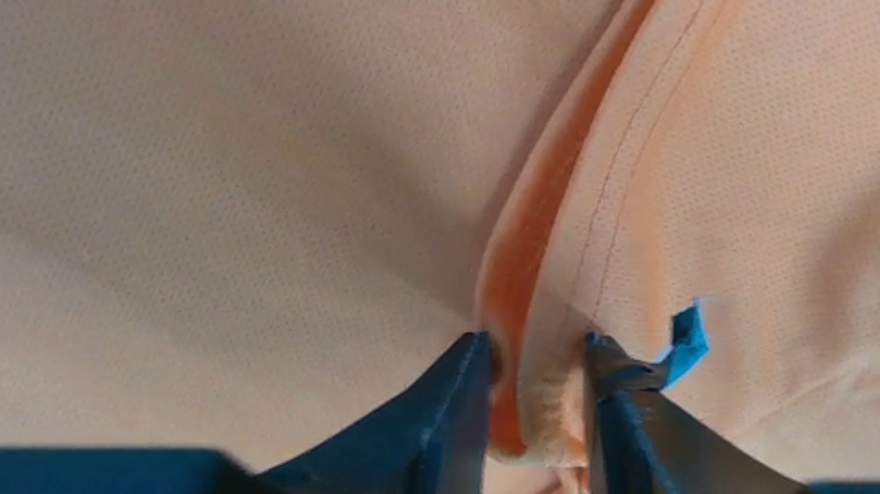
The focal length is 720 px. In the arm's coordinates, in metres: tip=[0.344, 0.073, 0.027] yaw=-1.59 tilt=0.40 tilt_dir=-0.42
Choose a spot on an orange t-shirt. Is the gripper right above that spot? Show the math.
Orange t-shirt: at (542, 382)
Going straight down, the gripper lands at: (533, 352)
Offset right in the image: about 0.002 m
Offset up in the image: about -0.008 m
Image right, in the arm's axes = (cos(yaw), sin(yaw)) = (cos(-1.59), sin(-1.59)) = (-0.019, -1.000)
Image up, in the arm's axes = (-sin(yaw), cos(yaw)) = (1.000, -0.019)
Move = offset right * image right + offset up * image up = 0.002 * (-0.019, -1.000) + (-0.008) * (1.000, -0.019) = (-0.008, -0.002) m
Goal = tip + move = (0.344, 0.073) + (-0.008, -0.002) = (0.336, 0.071) m
Length of the move = sqrt((-0.008)^2 + (-0.002)^2) = 0.008 m
Lined up (within 0.02 m)? 0.008 < 0.02, so yes
